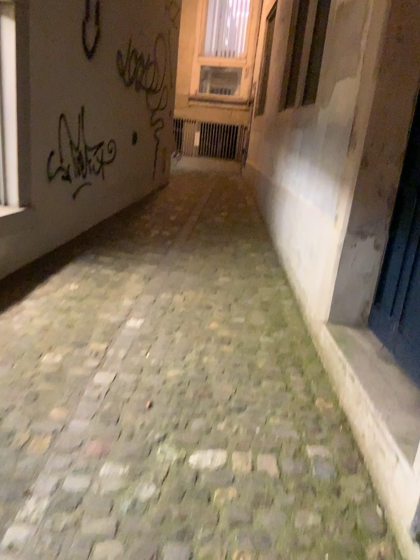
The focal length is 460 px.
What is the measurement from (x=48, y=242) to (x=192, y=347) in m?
1.53

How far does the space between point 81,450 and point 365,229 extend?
5.14 ft

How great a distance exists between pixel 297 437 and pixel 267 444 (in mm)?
136

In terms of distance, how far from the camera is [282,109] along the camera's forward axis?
177 inches

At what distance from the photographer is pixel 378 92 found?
2062mm

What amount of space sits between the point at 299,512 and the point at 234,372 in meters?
0.80

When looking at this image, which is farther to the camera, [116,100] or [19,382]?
[116,100]

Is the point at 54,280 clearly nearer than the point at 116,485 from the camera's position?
No

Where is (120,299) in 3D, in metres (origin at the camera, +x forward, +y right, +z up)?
(2.82, -0.54, -0.16)

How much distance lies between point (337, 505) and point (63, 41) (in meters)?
3.13

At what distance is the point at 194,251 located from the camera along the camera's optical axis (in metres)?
3.80

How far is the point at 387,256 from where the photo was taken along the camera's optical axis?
2264 mm

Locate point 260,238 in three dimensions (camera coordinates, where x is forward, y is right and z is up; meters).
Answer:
(4.31, 0.48, 0.33)

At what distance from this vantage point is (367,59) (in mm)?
2102

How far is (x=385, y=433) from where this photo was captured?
155cm

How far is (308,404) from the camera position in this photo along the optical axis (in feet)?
6.64

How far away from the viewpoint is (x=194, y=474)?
5.26 ft

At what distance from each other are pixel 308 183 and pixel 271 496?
1.98 meters

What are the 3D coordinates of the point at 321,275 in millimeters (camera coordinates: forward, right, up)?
(2467, 599, -9)

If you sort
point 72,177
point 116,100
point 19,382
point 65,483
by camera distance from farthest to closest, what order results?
point 116,100
point 72,177
point 19,382
point 65,483

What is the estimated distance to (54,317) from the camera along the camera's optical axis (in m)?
2.53

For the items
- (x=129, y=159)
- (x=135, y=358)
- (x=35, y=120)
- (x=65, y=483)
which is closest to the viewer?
(x=65, y=483)

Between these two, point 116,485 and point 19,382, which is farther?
point 19,382
